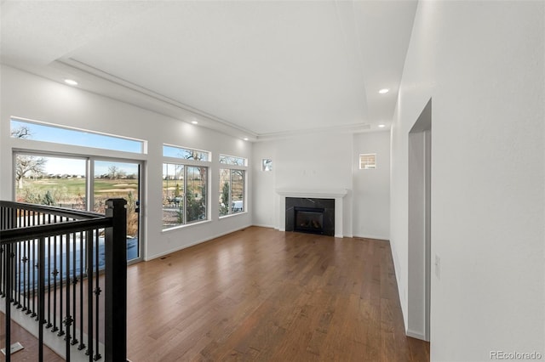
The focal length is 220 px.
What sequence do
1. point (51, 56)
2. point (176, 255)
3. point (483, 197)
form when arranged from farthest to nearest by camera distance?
point (176, 255) → point (51, 56) → point (483, 197)

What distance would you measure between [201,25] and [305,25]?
1.01 metres

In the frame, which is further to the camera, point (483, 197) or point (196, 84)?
point (196, 84)

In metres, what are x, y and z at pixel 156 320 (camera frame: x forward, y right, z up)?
(2.49, -1.30, -1.56)

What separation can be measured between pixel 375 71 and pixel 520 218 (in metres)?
2.68

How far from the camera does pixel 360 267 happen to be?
4090mm

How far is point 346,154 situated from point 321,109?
7.00 ft

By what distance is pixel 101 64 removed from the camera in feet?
9.57

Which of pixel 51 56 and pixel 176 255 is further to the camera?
pixel 176 255

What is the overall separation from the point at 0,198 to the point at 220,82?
309 cm

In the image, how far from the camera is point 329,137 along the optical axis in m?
6.66

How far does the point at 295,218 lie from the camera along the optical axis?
6910mm

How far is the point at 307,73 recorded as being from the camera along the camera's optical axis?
317cm

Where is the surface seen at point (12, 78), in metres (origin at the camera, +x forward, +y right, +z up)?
(2.75, -3.20, 1.26)

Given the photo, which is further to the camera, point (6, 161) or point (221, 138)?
point (221, 138)

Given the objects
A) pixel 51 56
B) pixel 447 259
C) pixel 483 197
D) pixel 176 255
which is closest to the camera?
pixel 483 197

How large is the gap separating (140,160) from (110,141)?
0.57 meters

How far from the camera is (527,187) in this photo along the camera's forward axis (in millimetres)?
510

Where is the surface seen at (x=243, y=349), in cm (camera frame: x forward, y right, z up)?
(208, -27, -157)

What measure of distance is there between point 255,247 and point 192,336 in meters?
3.04

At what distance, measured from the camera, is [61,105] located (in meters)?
3.19

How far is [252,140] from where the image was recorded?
292 inches

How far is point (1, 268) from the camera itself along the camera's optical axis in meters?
2.49
